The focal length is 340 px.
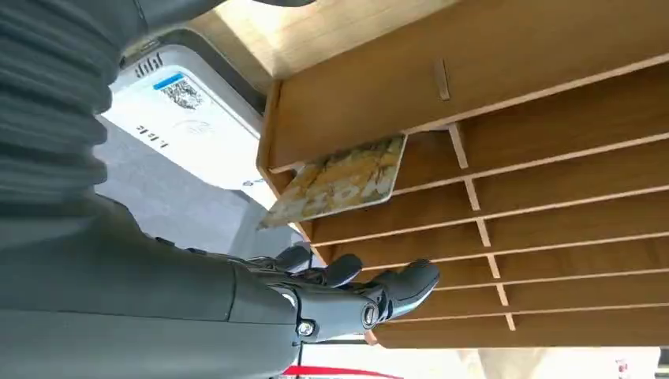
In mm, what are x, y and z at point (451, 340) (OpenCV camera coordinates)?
(80, 103, 234)

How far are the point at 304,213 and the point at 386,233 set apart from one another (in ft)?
0.24

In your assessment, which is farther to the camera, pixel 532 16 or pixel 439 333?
pixel 439 333

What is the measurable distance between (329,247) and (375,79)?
0.356 ft

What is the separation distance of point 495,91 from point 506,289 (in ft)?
0.41

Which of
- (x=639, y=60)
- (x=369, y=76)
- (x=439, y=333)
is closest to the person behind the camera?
(x=639, y=60)

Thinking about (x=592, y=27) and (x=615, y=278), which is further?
(x=615, y=278)

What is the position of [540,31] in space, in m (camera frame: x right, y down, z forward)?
(0.082, -0.064, 0.135)

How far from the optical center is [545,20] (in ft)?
0.45

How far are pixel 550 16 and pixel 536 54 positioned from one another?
0.065 feet

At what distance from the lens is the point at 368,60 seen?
18.1 centimetres

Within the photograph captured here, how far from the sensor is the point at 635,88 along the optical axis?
13.6 centimetres

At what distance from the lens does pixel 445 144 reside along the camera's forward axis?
167mm

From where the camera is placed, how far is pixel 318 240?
8.14 inches

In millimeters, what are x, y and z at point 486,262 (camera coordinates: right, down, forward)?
(89, 42, 200)

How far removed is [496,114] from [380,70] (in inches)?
2.37

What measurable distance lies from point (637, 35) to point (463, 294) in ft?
0.53

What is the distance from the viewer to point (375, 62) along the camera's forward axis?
17.7cm

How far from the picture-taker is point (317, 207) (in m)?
0.13

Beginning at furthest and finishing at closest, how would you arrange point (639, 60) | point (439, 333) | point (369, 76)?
point (439, 333)
point (369, 76)
point (639, 60)

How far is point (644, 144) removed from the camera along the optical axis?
14.5 centimetres

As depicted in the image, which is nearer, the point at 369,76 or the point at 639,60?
the point at 639,60

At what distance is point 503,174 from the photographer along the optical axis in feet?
0.56
